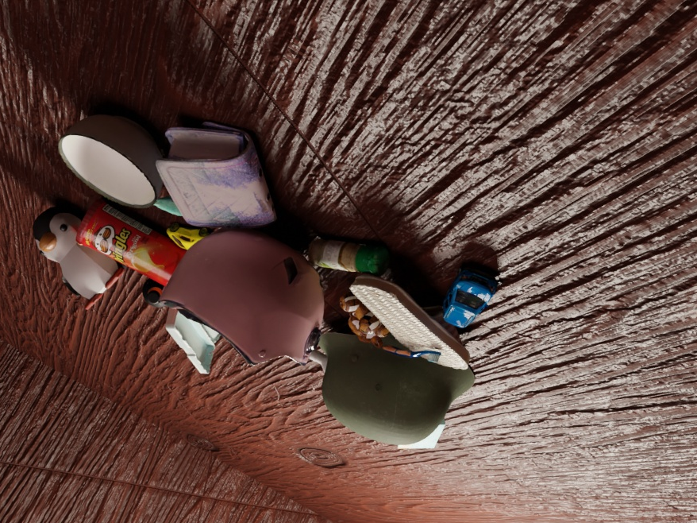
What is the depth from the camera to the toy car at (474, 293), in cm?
94.5
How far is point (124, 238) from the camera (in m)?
1.219
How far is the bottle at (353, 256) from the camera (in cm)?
99.6
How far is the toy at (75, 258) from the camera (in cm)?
138.1
